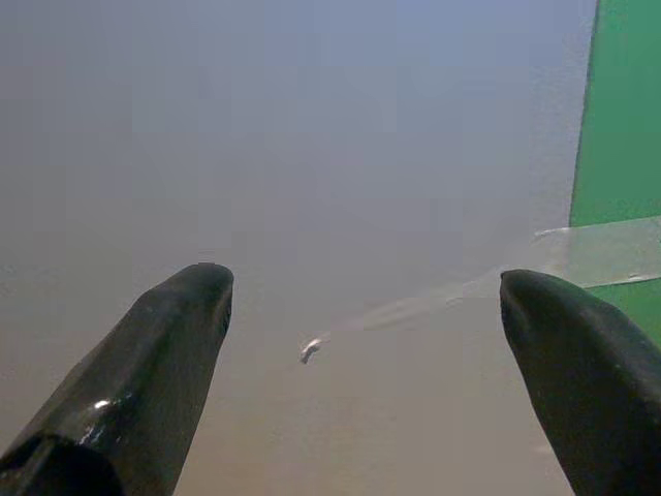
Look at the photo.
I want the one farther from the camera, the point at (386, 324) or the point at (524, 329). The point at (386, 324) is the more distant one.
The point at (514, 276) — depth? Its depth is about 97 millimetres.
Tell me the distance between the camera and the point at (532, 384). Depth: 87 millimetres.
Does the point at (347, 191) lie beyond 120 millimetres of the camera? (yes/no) Yes
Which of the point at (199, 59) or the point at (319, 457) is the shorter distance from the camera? The point at (199, 59), I think.
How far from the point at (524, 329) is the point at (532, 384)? About 11 millimetres, straight-line.
